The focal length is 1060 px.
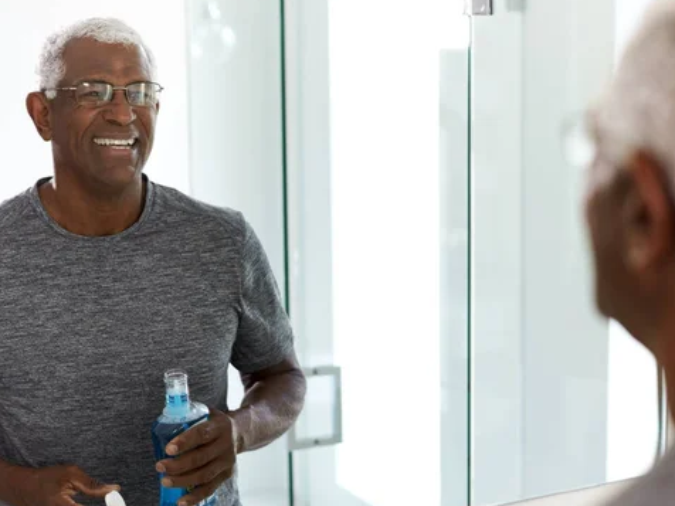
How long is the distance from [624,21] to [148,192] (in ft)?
3.86

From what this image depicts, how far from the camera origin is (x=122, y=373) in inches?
52.4

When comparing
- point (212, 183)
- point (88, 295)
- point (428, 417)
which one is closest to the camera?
point (88, 295)

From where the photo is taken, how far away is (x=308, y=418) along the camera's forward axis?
6.00 ft

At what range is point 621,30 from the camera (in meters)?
2.15

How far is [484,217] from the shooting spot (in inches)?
80.6

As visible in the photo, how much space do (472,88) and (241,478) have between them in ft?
2.74

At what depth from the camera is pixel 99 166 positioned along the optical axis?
4.32 feet

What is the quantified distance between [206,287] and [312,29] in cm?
58

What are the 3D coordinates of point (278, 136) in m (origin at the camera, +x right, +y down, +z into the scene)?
(-0.10, -0.19, 1.74)

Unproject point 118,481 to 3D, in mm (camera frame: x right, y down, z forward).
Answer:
(-281, 293, 1355)

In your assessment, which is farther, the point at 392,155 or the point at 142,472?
the point at 392,155

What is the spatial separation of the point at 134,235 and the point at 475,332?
89 centimetres

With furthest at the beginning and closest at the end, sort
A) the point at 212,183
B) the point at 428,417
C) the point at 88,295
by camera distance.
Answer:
the point at 428,417, the point at 212,183, the point at 88,295

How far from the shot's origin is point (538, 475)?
2.15 metres

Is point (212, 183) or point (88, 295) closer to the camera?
point (88, 295)

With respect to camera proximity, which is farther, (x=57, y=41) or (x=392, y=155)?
(x=392, y=155)

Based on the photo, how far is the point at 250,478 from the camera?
177cm

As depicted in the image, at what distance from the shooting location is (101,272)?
134cm

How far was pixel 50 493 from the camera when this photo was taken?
46.9 inches

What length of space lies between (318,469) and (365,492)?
0.38 ft

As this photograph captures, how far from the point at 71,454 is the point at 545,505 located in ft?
3.78

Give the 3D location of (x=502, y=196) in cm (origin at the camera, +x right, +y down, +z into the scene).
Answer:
(32, -11, 207)
